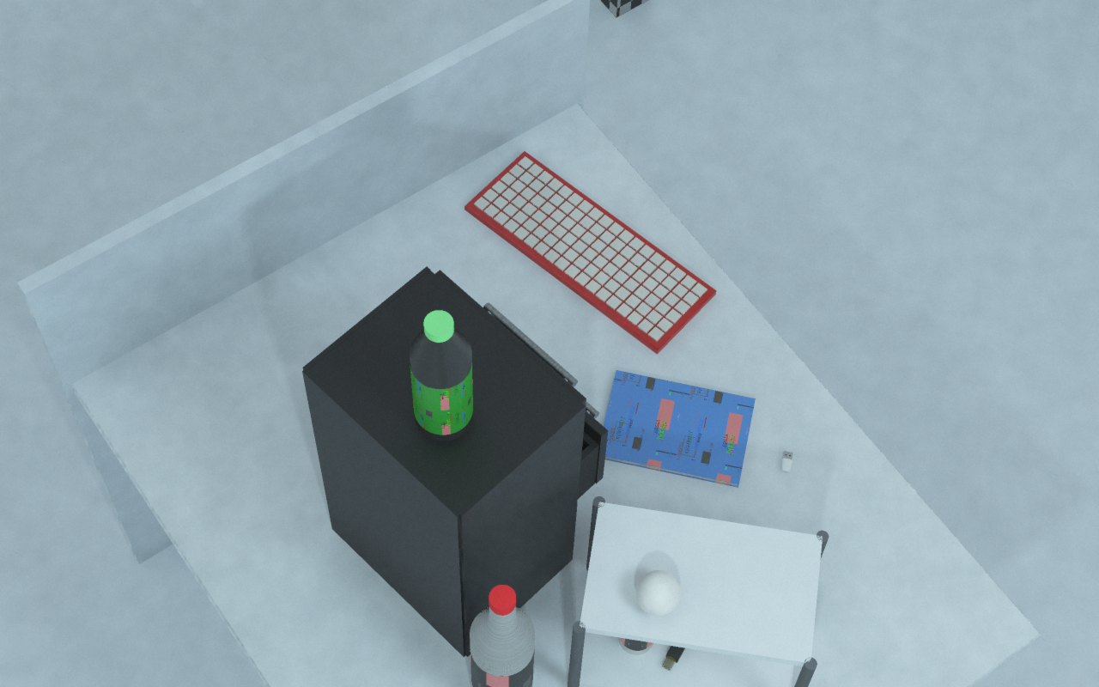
Of the bottle at pixel (x=502, y=643) and the keyboard at pixel (x=591, y=252), the more remote from the camera is the keyboard.
Looking through the camera, the plug at pixel (x=786, y=462) is about 2.5 metres away.
Looking through the camera, pixel (x=1003, y=550) is about 3.1 metres away.
The real-world distance between the bottle at pixel (x=502, y=643) and the plug at pixel (x=786, y=462) is approximately 0.5 metres.
The z-distance from the camera to pixel (x=701, y=450) is 2.5 metres.
